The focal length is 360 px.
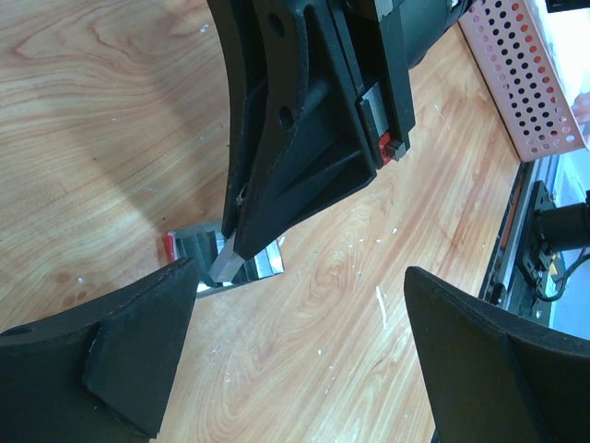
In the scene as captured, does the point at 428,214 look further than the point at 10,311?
Yes

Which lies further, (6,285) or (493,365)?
(6,285)

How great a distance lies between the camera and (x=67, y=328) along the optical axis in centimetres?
7.5

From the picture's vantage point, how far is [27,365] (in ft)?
0.192

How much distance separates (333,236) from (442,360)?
0.564 ft

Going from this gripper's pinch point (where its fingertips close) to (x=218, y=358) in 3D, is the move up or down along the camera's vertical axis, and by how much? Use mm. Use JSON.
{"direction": "down", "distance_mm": 56}

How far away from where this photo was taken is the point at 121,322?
0.289 feet

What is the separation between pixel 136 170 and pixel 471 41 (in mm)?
523

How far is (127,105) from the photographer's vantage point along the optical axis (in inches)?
7.80

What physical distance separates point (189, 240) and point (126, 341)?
110mm

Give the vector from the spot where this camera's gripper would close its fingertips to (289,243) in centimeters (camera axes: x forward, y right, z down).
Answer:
(9.9, -0.7, -0.6)

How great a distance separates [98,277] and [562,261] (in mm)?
627

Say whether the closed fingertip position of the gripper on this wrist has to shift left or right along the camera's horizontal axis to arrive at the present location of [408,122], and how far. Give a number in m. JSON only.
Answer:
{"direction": "right", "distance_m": 0.049}

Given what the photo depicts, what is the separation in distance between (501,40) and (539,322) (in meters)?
0.389

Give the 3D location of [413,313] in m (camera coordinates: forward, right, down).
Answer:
(0.134, 0.042, 0.033)

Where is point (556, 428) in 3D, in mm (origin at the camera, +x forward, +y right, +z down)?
(62, 45, 36)

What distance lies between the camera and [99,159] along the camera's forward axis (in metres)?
0.183

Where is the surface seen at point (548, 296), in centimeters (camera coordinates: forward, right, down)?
(49.5, 34.6, 10.0)

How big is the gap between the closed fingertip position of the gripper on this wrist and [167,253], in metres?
0.084

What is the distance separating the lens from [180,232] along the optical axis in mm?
196

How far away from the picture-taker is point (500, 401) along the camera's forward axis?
7.6cm

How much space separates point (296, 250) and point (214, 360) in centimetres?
8.9

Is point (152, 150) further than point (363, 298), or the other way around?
point (363, 298)

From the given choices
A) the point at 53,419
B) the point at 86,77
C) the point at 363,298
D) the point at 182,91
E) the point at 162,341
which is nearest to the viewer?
the point at 53,419

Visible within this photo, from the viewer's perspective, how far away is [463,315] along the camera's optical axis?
0.306 feet

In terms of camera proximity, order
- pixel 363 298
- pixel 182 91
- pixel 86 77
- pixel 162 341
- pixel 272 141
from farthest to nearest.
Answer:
pixel 363 298 → pixel 182 91 → pixel 86 77 → pixel 272 141 → pixel 162 341

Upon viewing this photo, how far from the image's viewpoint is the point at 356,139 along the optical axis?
15.8 cm
